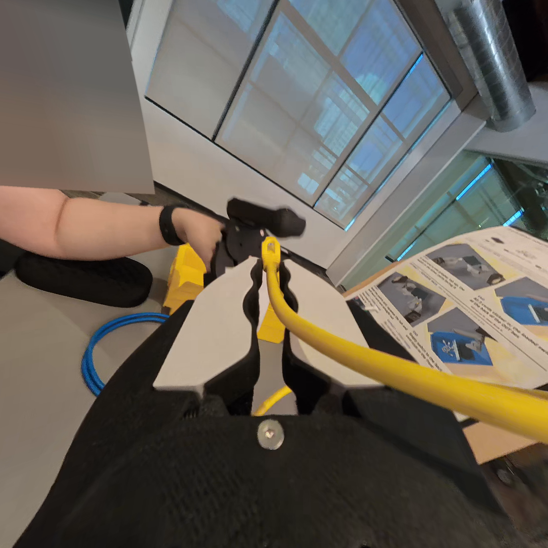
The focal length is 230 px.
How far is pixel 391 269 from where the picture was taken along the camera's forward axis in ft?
1.702

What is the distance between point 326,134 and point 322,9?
104.3cm

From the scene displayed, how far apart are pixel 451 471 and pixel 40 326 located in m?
0.441

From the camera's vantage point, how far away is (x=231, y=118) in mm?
2521

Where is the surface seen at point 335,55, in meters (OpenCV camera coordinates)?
(0.647, -2.297, 2.417)

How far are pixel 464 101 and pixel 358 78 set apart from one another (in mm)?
1464

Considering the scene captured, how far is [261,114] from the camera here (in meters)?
2.569

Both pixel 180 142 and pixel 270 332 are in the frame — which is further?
pixel 180 142

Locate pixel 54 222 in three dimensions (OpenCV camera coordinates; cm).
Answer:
(-33.9, -8.0, 35.5)

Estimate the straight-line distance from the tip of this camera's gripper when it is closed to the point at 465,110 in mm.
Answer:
4193

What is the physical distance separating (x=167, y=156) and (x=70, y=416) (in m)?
2.859

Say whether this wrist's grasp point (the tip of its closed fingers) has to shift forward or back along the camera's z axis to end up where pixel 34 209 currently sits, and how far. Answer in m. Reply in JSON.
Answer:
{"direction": "forward", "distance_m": 0.189}

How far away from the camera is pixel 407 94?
109.35 inches

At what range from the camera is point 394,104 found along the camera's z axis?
2816 millimetres

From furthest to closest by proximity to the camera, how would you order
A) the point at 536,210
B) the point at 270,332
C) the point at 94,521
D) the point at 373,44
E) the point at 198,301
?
the point at 536,210, the point at 373,44, the point at 270,332, the point at 198,301, the point at 94,521

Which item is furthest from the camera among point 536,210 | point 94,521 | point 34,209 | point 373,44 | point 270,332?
point 536,210

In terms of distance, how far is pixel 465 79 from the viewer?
2.736 metres

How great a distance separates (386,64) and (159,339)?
3661mm

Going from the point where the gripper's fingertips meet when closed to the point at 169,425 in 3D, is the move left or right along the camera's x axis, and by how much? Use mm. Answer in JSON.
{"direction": "left", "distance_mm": 22}

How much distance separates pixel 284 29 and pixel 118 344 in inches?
122.54

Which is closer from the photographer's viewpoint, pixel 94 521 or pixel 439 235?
pixel 94 521

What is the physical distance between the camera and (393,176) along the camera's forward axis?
326.7 centimetres

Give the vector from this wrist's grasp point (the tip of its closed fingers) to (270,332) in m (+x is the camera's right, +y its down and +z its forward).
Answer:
(-0.008, 0.141, 0.382)

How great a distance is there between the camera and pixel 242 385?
0.072 meters

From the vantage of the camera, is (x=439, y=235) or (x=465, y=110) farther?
(x=439, y=235)

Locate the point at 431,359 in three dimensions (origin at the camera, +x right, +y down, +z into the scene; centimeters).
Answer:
(25.8, 14.0, 37.6)

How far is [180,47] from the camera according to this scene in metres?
2.121
